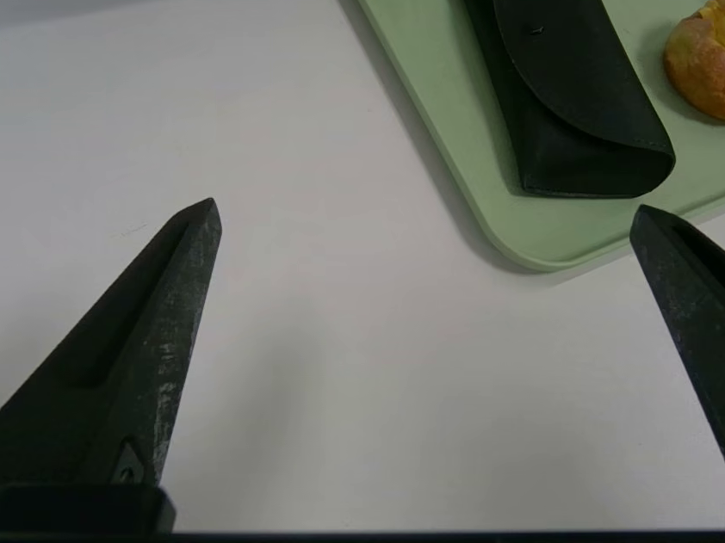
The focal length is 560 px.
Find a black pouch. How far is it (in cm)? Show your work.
Pixel: (590, 139)
Edge pixels: (497, 97), (621, 43)
Size in pixels = √((621 − 497)² + (97 − 43)²) = 135 px
Actual size ≈ 6.7 cm
Depth = focal length × actual size / size in pixels = 560 × 6.7 / 135 = 27.8 cm
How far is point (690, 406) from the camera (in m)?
0.249
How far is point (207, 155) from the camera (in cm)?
26.4
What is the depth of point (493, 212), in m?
0.271
